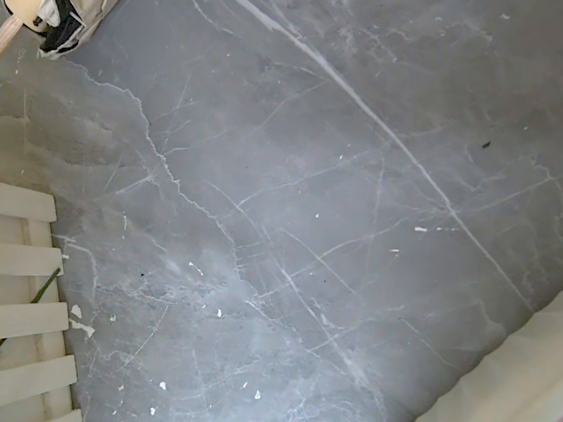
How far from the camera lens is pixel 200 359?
0.912 ft

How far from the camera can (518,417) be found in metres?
0.115

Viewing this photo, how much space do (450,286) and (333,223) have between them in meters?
0.071

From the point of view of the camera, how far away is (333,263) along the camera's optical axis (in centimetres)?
26.8

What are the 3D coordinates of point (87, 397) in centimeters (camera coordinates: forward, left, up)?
(29.1, 13.6, -12.2)

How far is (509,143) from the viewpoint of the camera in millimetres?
256

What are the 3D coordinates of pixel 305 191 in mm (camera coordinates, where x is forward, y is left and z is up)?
(278, -14, 9)

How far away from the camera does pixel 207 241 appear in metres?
0.288

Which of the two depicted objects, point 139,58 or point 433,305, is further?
point 139,58

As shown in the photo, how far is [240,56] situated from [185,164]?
0.073 metres

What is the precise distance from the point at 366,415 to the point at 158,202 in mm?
179

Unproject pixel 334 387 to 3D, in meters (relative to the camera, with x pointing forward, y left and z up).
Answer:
(0.258, -0.030, -0.096)

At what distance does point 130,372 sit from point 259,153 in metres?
0.161

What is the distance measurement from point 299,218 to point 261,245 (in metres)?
0.028

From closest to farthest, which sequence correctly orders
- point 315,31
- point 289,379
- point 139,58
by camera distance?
point 289,379 → point 315,31 → point 139,58

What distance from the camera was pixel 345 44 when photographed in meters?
0.284

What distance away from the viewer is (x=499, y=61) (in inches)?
10.37

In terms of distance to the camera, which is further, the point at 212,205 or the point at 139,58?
the point at 139,58

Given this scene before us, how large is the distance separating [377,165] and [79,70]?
0.732 ft

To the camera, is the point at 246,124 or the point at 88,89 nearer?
the point at 246,124

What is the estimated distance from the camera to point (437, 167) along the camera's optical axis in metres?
0.263

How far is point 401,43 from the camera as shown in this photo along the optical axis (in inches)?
10.89

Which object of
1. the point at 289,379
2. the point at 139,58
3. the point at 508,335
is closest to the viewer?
the point at 508,335
